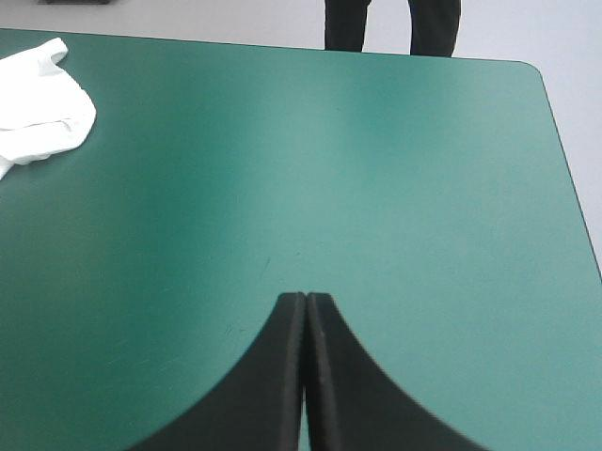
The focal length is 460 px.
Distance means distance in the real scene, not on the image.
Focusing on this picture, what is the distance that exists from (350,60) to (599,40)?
1734 mm

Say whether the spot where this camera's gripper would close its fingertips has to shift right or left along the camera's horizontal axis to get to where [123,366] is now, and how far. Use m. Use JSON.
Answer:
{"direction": "left", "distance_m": 0.174}

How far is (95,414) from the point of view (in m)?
0.433

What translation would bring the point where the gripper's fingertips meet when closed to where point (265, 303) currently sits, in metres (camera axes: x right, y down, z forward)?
(-0.038, 0.075, 0.375)

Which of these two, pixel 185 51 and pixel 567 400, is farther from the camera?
pixel 185 51

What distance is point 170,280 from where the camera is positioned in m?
0.515

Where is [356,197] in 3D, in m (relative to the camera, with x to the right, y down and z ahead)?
(0.072, -0.008, 0.585)

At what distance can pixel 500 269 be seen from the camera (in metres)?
0.527

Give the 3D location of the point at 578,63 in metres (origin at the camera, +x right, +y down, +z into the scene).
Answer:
(1.106, -0.560, 1.865)

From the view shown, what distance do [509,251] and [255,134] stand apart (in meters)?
0.358

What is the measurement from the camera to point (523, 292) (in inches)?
20.05

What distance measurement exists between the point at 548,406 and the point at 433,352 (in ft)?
0.366

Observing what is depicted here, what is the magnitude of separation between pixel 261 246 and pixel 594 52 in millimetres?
1965

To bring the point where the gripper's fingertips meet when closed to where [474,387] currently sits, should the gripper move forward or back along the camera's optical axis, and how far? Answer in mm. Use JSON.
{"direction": "forward", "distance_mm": 327}

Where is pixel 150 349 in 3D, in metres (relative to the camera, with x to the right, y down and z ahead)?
(-0.149, 0.146, 0.469)

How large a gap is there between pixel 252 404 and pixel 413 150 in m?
0.596

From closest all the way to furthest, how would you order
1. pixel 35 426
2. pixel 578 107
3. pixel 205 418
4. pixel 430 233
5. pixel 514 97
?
pixel 205 418 → pixel 35 426 → pixel 430 233 → pixel 514 97 → pixel 578 107

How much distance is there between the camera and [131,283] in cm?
51.2

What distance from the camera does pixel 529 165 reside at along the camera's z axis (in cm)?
62.0

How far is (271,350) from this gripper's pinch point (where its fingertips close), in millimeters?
35

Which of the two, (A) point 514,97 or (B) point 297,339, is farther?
(A) point 514,97

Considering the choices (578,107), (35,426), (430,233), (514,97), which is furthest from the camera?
(578,107)

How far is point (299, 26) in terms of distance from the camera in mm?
2144

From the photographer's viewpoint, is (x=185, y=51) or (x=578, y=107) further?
(x=578, y=107)

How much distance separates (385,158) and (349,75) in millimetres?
180

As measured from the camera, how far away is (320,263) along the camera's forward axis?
1.733 ft

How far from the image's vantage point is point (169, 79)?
72.2 cm
